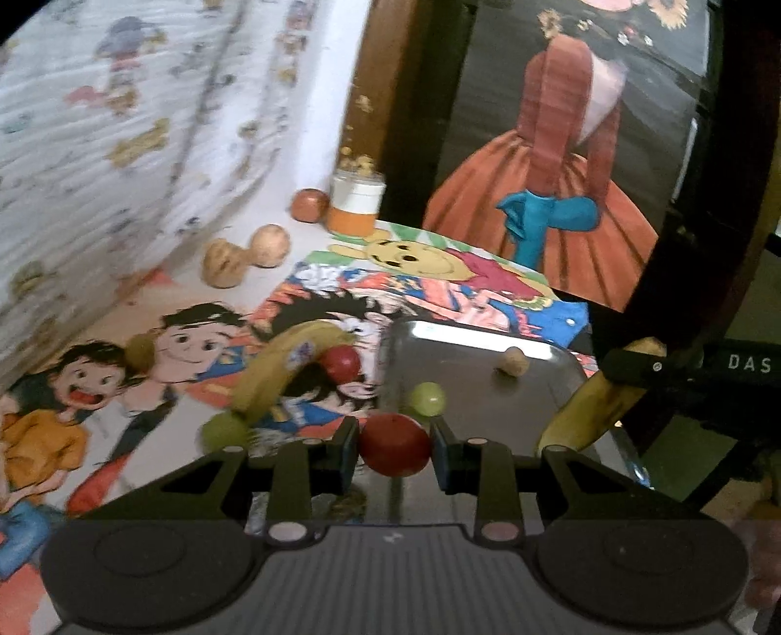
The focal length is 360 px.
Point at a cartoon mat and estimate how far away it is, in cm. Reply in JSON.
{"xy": [161, 371], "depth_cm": 23.7}
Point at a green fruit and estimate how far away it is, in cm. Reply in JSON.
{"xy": [427, 399], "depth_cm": 25.9}
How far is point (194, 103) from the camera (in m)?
0.247
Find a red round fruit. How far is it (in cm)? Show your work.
Location: (394, 451)
Opposite edges: (395, 413), (395, 477)
Apparent size = 477 - 413 = 64 px
Real size ≈ 2.6 cm
Depth = focal length × real size / apparent size = 360 × 2.6 / 64 = 14.6 cm
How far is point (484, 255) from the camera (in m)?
0.625
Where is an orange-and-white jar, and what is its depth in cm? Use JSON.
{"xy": [355, 205], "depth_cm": 53.6}
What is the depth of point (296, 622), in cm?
3.7
